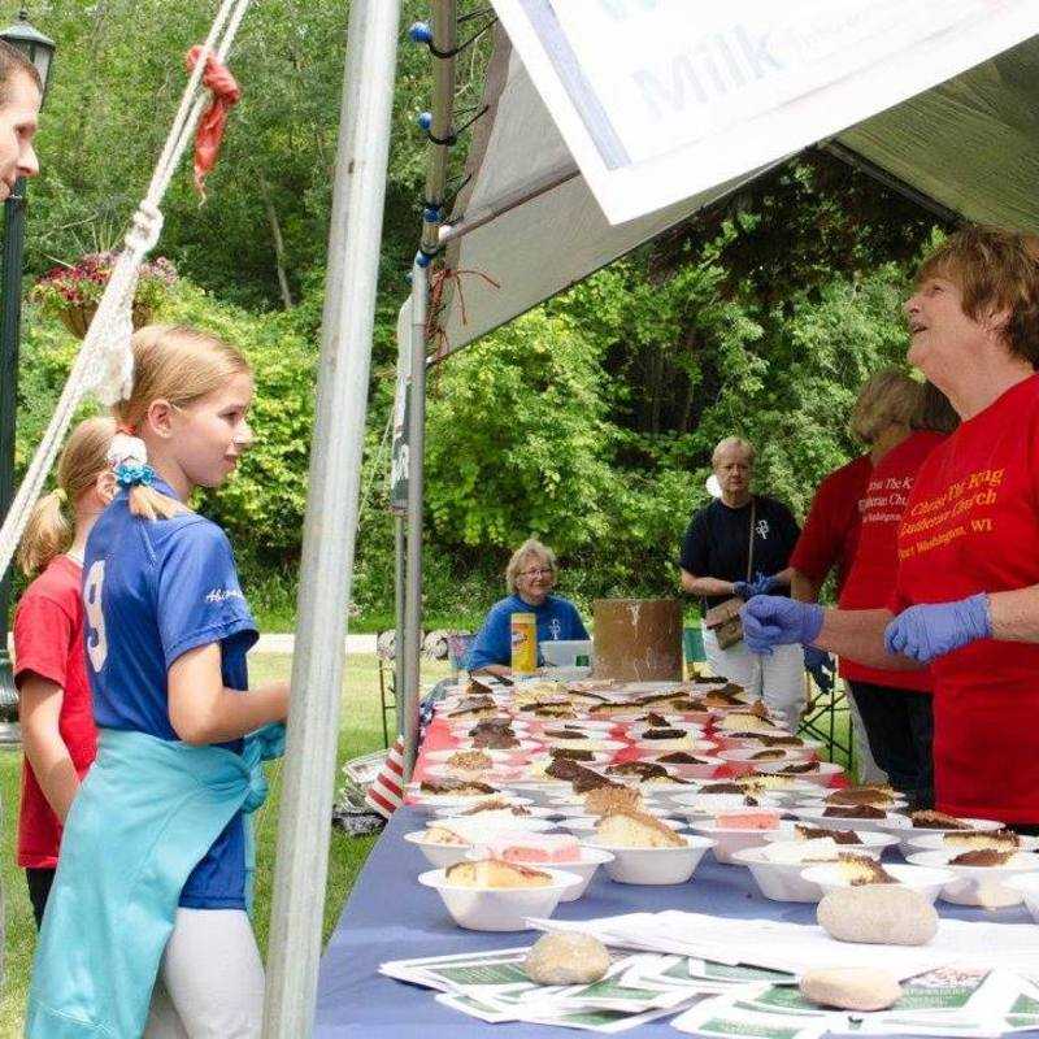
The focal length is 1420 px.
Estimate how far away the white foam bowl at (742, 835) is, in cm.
182.7
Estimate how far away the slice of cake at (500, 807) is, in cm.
199.8
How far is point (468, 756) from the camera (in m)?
2.744
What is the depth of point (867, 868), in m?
1.528
